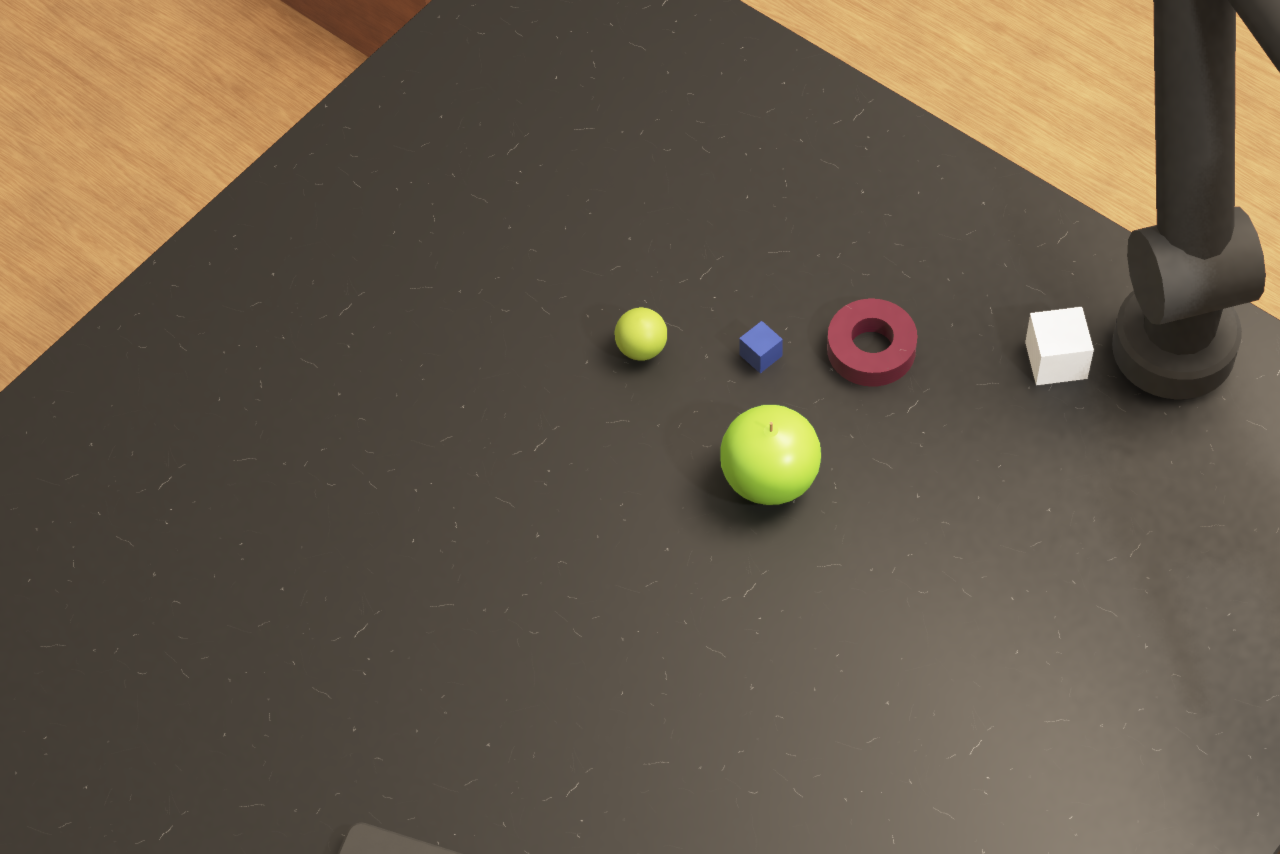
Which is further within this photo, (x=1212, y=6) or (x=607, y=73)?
(x=607, y=73)

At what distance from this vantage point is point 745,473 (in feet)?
5.998

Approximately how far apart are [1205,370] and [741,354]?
34.4 centimetres

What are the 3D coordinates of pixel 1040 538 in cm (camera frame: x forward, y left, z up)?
(185.1, -29.0, -8.1)

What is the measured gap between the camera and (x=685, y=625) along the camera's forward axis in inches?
71.78

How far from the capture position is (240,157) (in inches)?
124.79

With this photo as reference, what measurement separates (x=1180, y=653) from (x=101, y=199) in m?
1.755

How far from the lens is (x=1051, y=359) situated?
189.2 cm

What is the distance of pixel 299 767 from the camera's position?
5.821 feet

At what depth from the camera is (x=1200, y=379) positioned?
1884 millimetres

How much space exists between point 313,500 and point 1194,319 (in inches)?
25.83

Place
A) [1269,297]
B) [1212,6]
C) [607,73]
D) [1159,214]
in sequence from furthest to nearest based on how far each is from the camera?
1. [1269,297]
2. [607,73]
3. [1159,214]
4. [1212,6]

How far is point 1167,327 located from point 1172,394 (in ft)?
0.197

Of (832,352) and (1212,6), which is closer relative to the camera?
(1212,6)

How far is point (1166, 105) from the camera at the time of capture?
1.745 meters

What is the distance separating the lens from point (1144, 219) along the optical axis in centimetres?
307.7

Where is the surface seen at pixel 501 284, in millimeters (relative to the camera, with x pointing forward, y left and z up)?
(1984, 107, 110)

